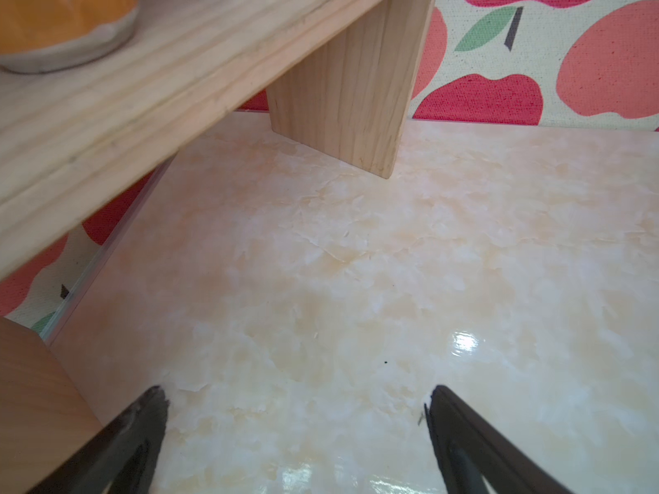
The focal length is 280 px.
Operator: Checking: how far is pixel x=49, y=361 from my camera right now?
1. 3 centimetres 2. 5 centimetres 3. 22 centimetres 4. 11 centimetres
Robot: 3.
Operator: Where along the depth axis is pixel x=494, y=406, counting from the camera?
1. 39 centimetres 2. 23 centimetres
Robot: 2.
Operator: What depth does the camera see pixel x=94, y=85 at?
1. 15 centimetres 2. 9 centimetres 3. 25 centimetres
Robot: 2.
Operator: What's the camera's distance to pixel x=247, y=26?
1. 3 centimetres 2. 11 centimetres 3. 5 centimetres 4. 7 centimetres
Robot: 2.
Operator: Of pixel x=500, y=89 and pixel x=571, y=417, which sits deeper in the scene?
1. pixel x=571, y=417 2. pixel x=500, y=89
Robot: 2.
Operator: Depth estimate for pixel x=219, y=368, please.
1. 43 centimetres 2. 24 centimetres
Robot: 2.
Operator: Not the pixel distance, the real one: how far is pixel x=219, y=368 from pixel x=94, y=85?
1. 231 centimetres 2. 105 centimetres 3. 48 centimetres 4. 22 centimetres
Robot: 4.
